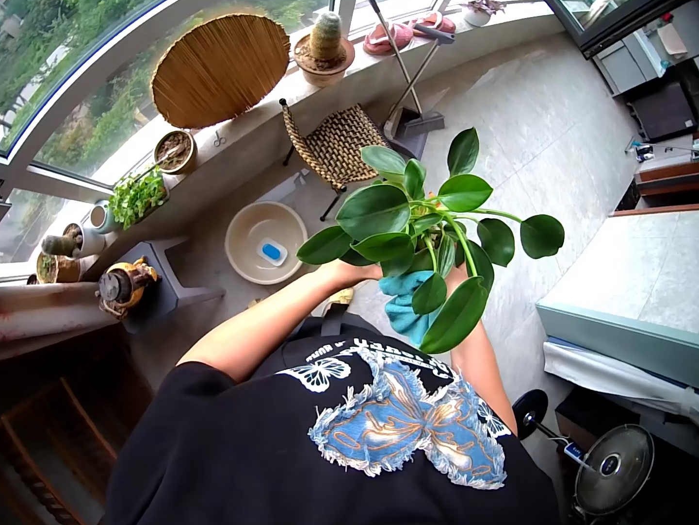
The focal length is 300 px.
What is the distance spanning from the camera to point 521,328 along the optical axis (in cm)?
158.5

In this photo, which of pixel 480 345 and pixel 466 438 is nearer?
pixel 466 438

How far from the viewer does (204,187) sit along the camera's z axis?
1050mm

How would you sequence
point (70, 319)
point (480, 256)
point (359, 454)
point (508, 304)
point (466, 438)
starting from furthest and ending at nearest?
point (508, 304) > point (70, 319) > point (480, 256) > point (466, 438) > point (359, 454)

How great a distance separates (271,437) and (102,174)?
1.148 metres

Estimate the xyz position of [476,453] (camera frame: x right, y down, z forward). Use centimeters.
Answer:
(11.5, 16.5, 20.4)

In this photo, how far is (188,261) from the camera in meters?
1.447

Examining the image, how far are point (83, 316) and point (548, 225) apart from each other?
4.324ft

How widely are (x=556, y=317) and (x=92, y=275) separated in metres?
2.520

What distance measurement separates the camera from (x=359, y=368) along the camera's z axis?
258 mm

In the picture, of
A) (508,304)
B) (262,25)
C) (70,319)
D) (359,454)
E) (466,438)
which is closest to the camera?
(359,454)

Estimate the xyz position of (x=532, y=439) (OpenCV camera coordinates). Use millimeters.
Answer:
(1444, 1335, 1669)

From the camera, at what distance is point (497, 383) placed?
36.4cm

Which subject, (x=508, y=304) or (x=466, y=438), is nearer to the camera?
(x=466, y=438)

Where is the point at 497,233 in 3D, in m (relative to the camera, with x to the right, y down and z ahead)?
(0.213, -0.042, 0.387)

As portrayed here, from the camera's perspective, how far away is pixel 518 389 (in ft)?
5.307

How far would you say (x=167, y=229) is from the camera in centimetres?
107.9

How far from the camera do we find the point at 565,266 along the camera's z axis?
66.39 inches

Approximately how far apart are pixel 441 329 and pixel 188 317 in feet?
4.852

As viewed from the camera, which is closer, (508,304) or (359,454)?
(359,454)

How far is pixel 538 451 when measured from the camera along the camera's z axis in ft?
5.680

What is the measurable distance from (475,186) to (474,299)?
12.8 cm

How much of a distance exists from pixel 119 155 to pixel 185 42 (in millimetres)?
571
